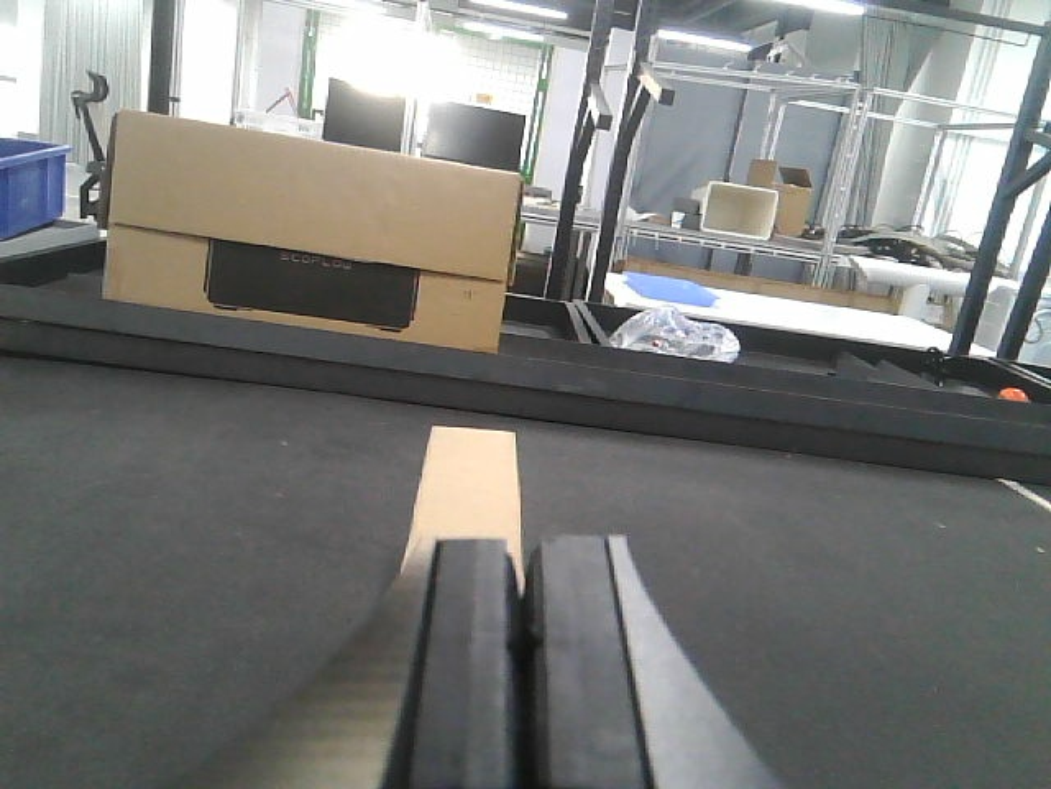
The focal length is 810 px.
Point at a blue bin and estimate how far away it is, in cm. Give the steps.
Position in the image: (30, 165)
Edge pixels: (35, 142), (35, 227)
Size in the image = 227 - 142 = 85 px
True size ≈ 19.4 cm
Depth = focal length × true size / size in the image = 810 × 19.4 / 85 = 184.9 cm
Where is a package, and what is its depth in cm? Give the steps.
Position in the image: (242, 222)
Edge pixels: (108, 203), (509, 263)
Size in the image = √((509 - 108)² + (263 - 203)²) = 405 px
True size ≈ 47.2 cm
Depth = focal length × true size / size in the image = 810 × 47.2 / 405 = 94.4 cm
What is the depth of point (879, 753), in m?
0.508
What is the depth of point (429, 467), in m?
0.456
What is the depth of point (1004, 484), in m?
1.058
